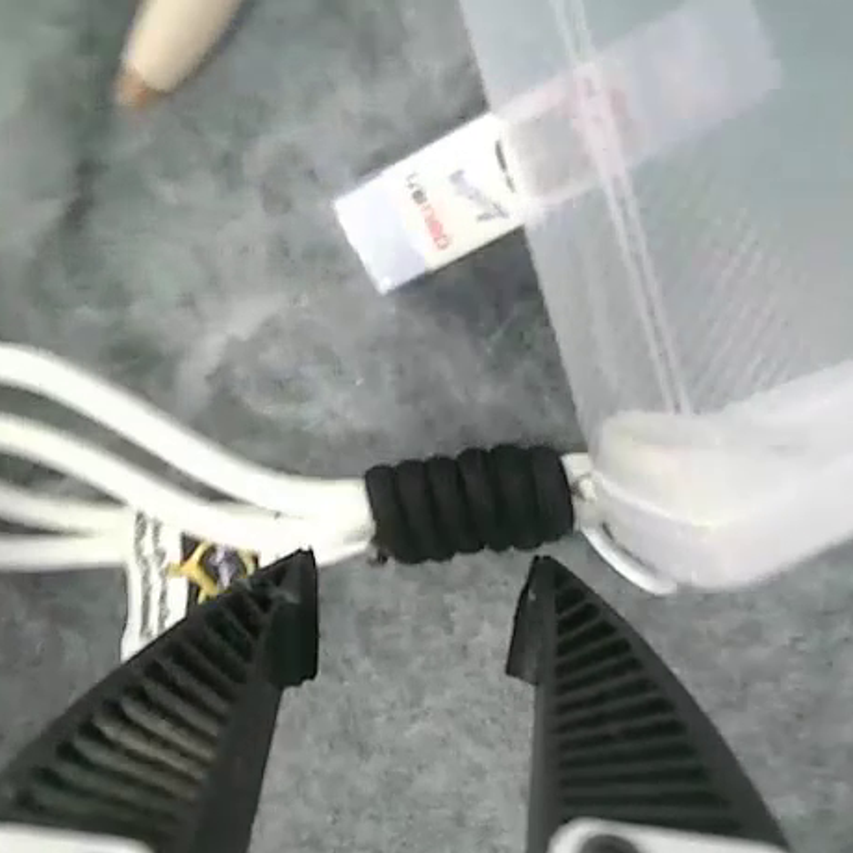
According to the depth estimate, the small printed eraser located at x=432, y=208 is 0.130 meters from the camera.
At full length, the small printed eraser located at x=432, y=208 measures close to 0.026 meters.
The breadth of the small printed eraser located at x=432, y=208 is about 0.017 meters.
